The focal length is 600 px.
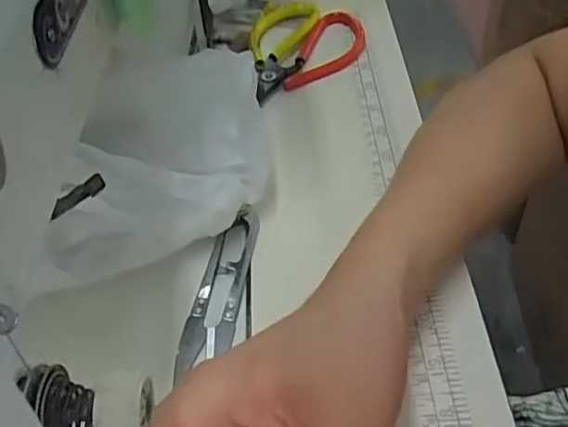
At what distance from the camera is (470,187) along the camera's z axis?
0.313m

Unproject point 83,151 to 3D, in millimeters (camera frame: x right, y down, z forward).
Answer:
(-100, -31, 298)

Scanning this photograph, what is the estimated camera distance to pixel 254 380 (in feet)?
0.661

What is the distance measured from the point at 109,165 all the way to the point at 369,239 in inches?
5.40

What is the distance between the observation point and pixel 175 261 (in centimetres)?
33.1

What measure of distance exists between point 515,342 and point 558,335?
198 mm

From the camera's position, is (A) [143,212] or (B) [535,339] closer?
(A) [143,212]

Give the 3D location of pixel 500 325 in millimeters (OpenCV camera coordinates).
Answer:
(380, 196, 1048)

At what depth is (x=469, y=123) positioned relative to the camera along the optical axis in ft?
1.000

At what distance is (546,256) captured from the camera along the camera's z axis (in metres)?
0.837

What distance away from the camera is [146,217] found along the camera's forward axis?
318 millimetres

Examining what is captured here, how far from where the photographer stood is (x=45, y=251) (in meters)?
0.314

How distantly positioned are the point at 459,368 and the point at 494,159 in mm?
111

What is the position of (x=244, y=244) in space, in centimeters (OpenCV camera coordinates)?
(-2.3, 1.8, 34.4)

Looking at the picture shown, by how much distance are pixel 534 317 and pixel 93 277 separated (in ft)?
2.415

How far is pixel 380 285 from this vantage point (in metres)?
0.244

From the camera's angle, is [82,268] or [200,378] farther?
[82,268]

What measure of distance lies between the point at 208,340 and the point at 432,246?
122 mm

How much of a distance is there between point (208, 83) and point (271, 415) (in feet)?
0.593

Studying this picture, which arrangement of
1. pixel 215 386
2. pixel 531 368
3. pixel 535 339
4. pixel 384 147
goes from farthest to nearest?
1. pixel 531 368
2. pixel 535 339
3. pixel 384 147
4. pixel 215 386

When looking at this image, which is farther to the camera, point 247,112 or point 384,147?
point 384,147

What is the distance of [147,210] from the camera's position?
12.42 inches

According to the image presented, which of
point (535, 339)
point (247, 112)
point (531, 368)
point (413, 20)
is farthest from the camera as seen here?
point (531, 368)
